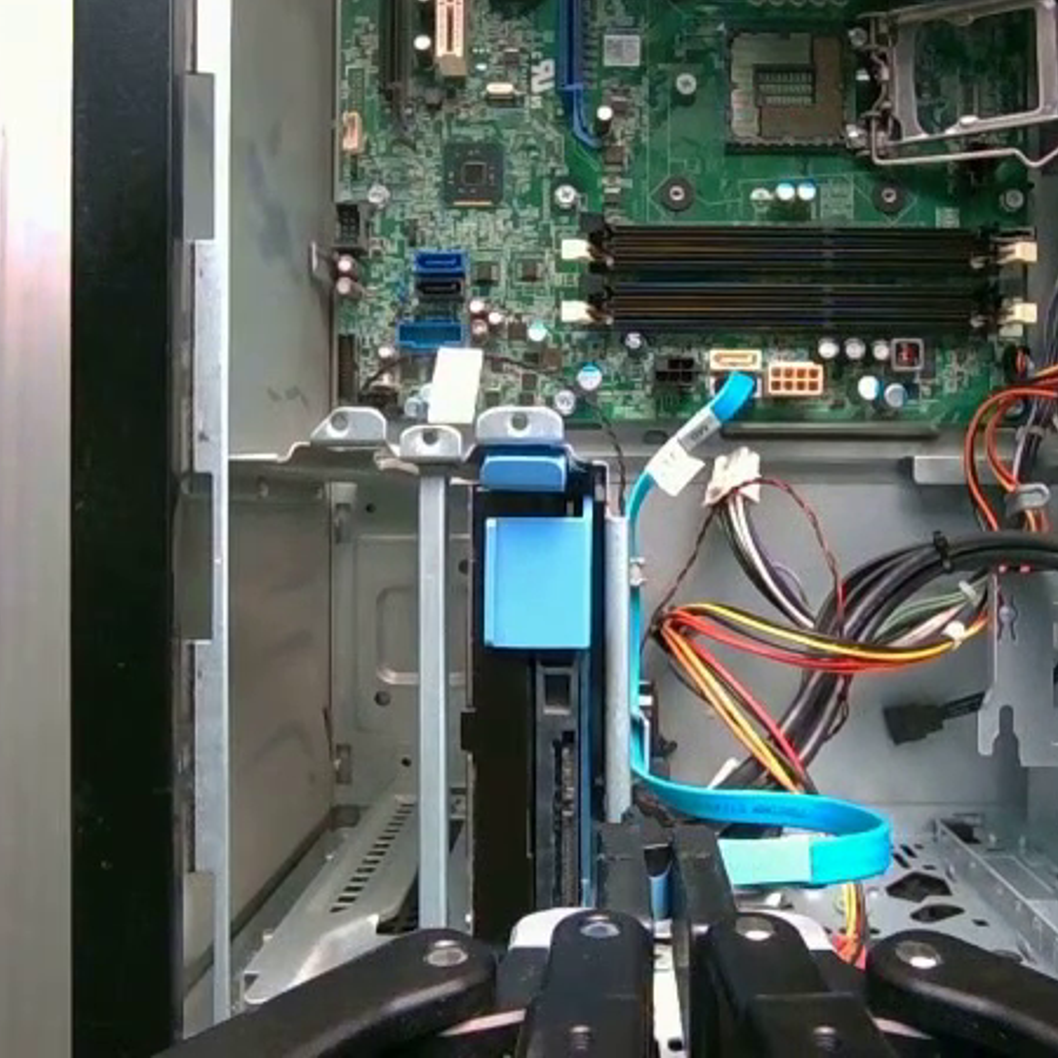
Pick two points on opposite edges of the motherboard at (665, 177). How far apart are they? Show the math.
Actual size ≈ 24.2 cm
Opposite edges: (337, 177), (1026, 177)
Size in the image = 1026 − 337 = 689 px
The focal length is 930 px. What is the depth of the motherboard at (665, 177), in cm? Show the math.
Distance = focal length × actual size ÷ size in the image = 930 × 24.2 ÷ 689 = 32.7 cm
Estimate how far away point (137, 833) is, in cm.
16.9
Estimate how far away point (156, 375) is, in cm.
16.9
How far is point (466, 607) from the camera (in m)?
0.193
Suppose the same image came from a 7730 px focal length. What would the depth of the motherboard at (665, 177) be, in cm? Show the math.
Distance = focal length × actual size ÷ size in the image = 7730 × 24.2 ÷ 689 = 271.5 cm
